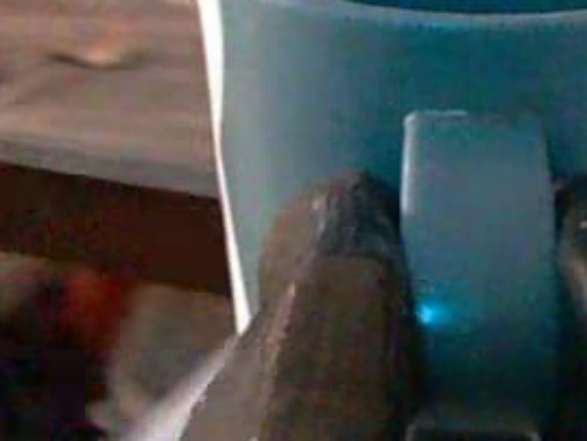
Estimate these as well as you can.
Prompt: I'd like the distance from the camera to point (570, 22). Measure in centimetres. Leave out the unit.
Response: 8.6

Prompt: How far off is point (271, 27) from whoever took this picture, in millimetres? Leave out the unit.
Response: 98

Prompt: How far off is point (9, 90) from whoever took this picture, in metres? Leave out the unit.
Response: 0.583

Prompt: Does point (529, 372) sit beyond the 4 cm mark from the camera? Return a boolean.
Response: true

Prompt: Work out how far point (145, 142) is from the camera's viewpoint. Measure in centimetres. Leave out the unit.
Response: 48.7

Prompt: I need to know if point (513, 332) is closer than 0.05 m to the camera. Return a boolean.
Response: false

